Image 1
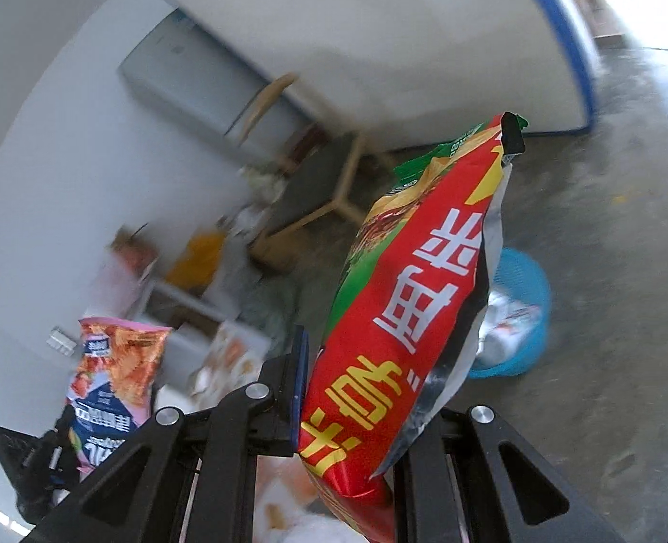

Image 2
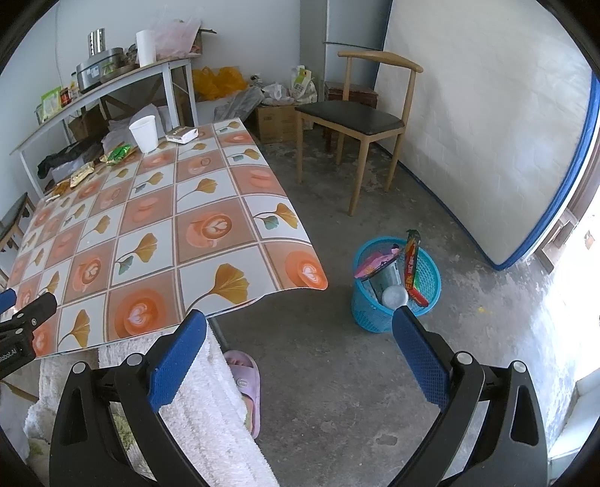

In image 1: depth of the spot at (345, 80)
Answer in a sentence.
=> The image puts the spot at (345, 80) at a depth of 113.2 centimetres.
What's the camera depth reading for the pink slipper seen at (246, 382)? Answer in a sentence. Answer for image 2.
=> The camera sees the pink slipper seen at (246, 382) at a depth of 51.9 centimetres.
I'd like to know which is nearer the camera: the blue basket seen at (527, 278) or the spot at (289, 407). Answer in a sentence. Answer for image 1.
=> Of the blue basket seen at (527, 278) and the spot at (289, 407), the camera is closer to the spot at (289, 407).
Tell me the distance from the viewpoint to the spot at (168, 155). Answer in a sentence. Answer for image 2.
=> The image puts the spot at (168, 155) at a depth of 43.5 centimetres.
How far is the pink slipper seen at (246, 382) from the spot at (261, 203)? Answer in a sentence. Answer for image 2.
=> The 3D distance between the pink slipper seen at (246, 382) and the spot at (261, 203) comes to 47.2 centimetres.
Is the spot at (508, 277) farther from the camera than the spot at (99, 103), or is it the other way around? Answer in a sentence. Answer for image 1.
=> Of the pair the spot at (508, 277) and the spot at (99, 103), the one farther out is the spot at (99, 103).
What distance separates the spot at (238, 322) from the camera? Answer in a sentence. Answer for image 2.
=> The spot at (238, 322) lies at roughly 68.0 centimetres from the camera.
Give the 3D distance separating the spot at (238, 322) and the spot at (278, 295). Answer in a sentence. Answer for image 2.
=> Measured point to point, the spot at (238, 322) and the spot at (278, 295) are 16.1 centimetres apart.
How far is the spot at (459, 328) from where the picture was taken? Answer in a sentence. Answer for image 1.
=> The distance between the camera and the spot at (459, 328) comes out to 6.4 centimetres.
